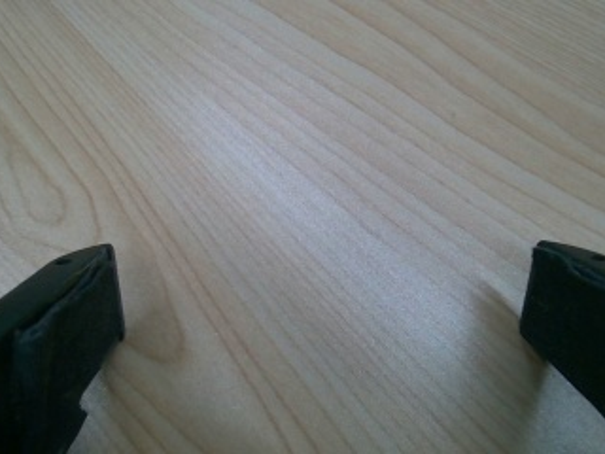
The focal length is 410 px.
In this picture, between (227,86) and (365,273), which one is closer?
(365,273)

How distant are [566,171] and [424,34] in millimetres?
65

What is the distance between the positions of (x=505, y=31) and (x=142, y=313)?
14.9 cm

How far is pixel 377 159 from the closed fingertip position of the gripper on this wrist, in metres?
0.032

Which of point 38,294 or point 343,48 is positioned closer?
point 38,294

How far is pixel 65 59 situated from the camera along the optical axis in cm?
13.2

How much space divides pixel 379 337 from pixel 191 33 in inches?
4.60

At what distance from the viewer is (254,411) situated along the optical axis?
0.285 feet

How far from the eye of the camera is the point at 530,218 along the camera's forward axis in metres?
0.111

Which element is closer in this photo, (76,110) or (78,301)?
(78,301)

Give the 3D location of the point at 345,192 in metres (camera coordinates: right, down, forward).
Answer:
(0.011, -0.010, 0.113)

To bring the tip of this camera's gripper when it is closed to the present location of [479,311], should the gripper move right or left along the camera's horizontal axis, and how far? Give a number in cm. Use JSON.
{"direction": "right", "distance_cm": 3.8}

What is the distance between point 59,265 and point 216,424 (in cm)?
4.5

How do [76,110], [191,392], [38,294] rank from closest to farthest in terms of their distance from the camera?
[38,294] → [191,392] → [76,110]

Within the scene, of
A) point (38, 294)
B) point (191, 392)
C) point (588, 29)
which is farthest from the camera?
point (588, 29)

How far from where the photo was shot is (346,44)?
0.459ft

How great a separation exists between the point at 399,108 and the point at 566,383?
0.274ft

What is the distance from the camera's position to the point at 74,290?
0.210 ft

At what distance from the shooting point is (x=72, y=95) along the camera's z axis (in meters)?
0.125

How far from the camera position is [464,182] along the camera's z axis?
4.56 inches

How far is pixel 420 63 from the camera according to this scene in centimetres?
13.7

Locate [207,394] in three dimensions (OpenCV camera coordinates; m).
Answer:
(-0.021, 0.036, 0.088)

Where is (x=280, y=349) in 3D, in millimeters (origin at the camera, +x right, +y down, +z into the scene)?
(-5, 28, 93)

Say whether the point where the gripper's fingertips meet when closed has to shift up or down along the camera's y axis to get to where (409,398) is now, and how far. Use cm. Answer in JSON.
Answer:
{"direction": "down", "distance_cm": 3.1}

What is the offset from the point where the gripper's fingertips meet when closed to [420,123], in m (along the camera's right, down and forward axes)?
(0.032, -0.037, 0.012)

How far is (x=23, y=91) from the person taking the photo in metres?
0.125

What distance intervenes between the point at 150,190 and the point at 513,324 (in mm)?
98
